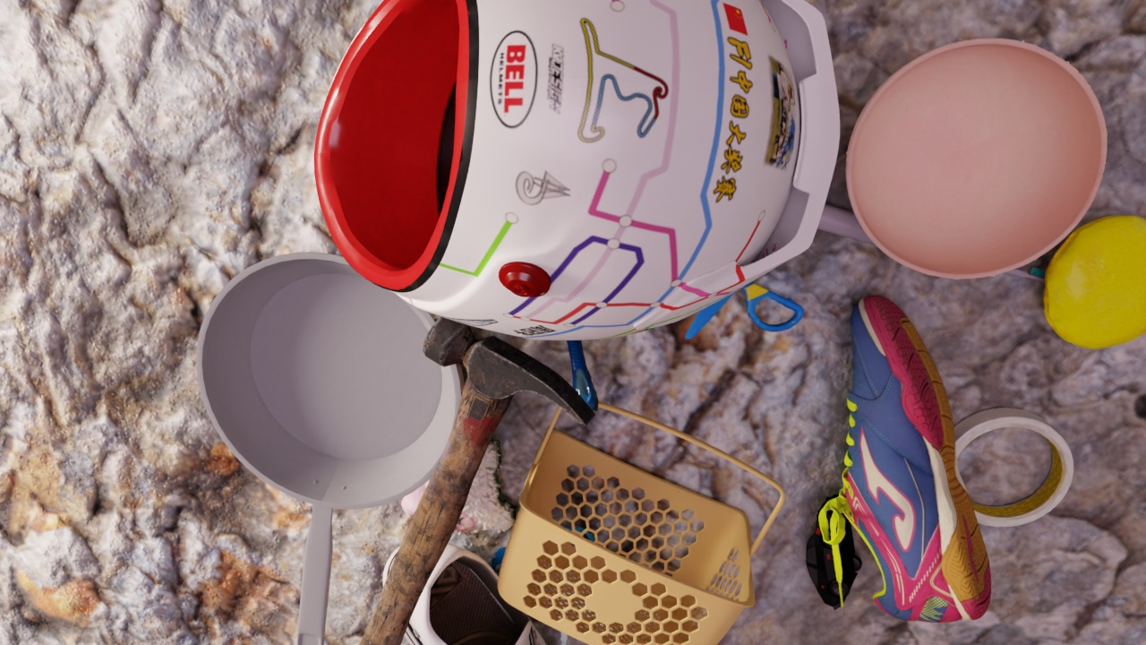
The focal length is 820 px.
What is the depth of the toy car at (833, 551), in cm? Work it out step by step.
Edges: (820, 508), (843, 604)
Physical size ≈ 8.0 cm
Apparent size = √((843 − 820)² + (604 − 508)²) = 99 px
Depth = focal length × physical size / apparent size = 820 × 8.0 / 99 = 66.3 cm
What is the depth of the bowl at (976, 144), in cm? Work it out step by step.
Edges: (846, 159), (1106, 159)
Physical size ≈ 17.2 cm
Apparent size = 1106 − 846 = 260 px
Depth = focal length × physical size / apparent size = 820 × 17.2 / 260 = 54.2 cm
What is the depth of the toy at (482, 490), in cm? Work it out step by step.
Edges: (403, 509), (511, 509)
Physical size ≈ 9.3 cm
Apparent size = 511 − 403 = 108 px
Depth = focal length × physical size / apparent size = 820 × 9.3 / 108 = 70.6 cm
